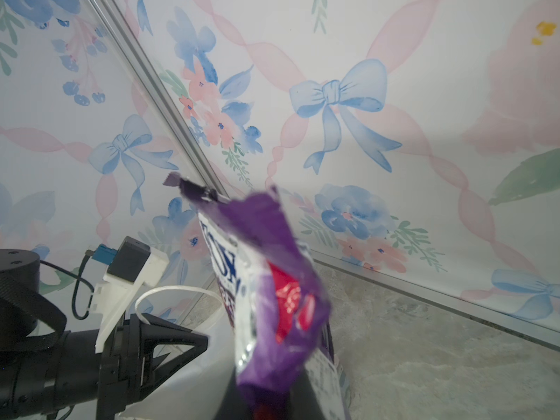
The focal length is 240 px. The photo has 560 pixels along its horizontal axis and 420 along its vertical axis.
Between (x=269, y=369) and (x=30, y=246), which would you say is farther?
(x=30, y=246)

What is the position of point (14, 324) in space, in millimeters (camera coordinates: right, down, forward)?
(-210, 85, 176)

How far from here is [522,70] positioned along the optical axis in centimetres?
22.8

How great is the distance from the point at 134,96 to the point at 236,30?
298 millimetres

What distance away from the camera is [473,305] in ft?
1.437

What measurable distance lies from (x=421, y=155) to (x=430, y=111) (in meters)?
0.058

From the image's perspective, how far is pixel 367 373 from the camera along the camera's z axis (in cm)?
41.3

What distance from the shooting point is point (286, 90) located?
0.372 m

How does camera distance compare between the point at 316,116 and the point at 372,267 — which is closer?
the point at 316,116

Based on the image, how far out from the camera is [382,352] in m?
0.427

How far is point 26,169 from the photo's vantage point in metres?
0.385

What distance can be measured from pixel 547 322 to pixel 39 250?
86.9 centimetres

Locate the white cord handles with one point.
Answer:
[177, 291]

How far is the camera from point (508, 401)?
0.344 m

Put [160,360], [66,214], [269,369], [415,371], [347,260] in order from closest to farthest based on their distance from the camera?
[269,369]
[160,360]
[415,371]
[66,214]
[347,260]

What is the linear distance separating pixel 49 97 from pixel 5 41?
8.0cm

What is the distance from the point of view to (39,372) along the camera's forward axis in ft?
0.613

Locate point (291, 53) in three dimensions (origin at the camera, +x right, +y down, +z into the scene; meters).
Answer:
(0.015, -0.205, 0.330)
